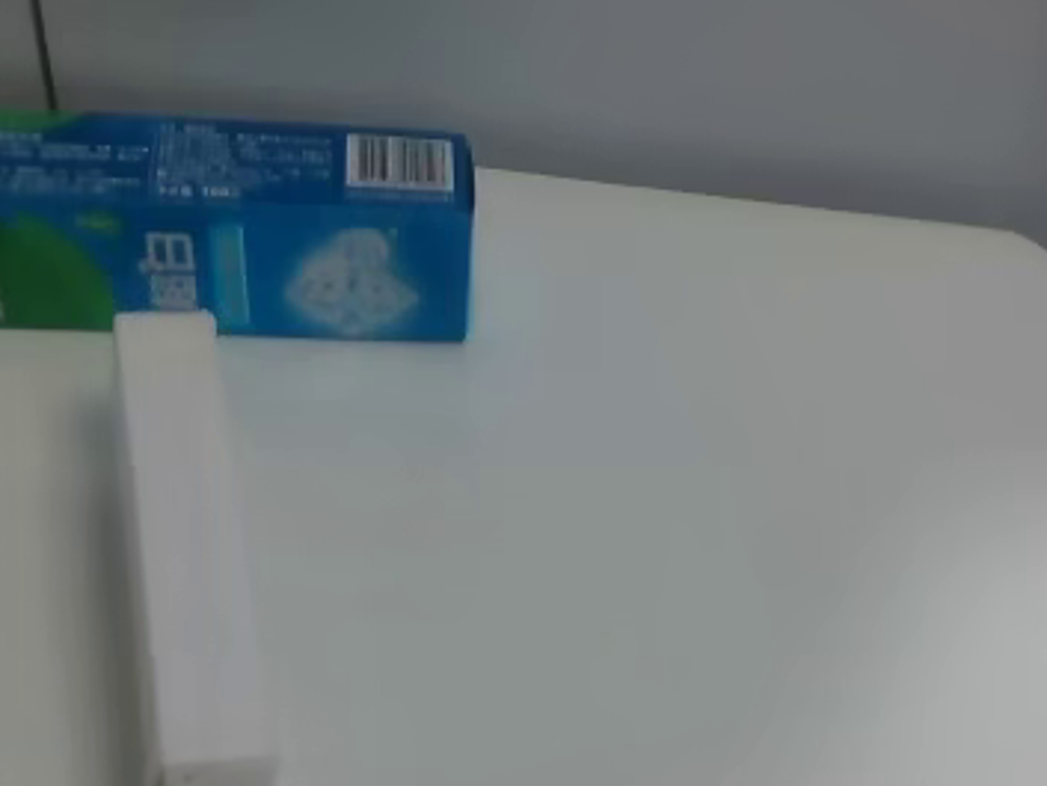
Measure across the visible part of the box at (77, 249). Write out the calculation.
Physical span ≈ 6.8 cm
Edge pixels: (74, 326), (83, 113)
Apparent span = √((83 − 74)² + (326 − 113)²) = 213 px
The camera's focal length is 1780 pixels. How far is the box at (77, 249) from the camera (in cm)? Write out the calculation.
Depth = focal length × physical span ÷ apparent span = 1780 × 6.8 ÷ 213 = 56.8 cm
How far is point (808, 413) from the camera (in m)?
0.633
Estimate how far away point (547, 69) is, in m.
0.666
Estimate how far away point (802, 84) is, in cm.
67.2
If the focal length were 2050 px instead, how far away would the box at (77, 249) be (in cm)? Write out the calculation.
Depth = focal length × physical span ÷ apparent span = 2050 × 6.8 ÷ 213 = 65.4 cm
